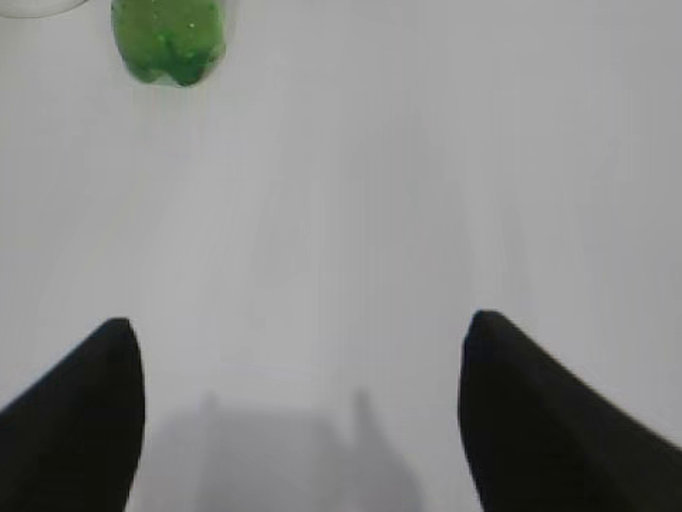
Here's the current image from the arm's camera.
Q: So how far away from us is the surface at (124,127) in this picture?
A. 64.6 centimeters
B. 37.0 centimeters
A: B. 37.0 centimeters
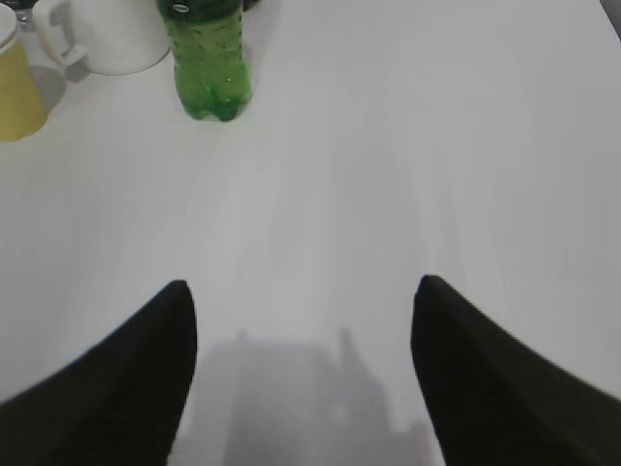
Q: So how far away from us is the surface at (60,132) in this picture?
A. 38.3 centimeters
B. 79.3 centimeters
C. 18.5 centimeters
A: A. 38.3 centimeters
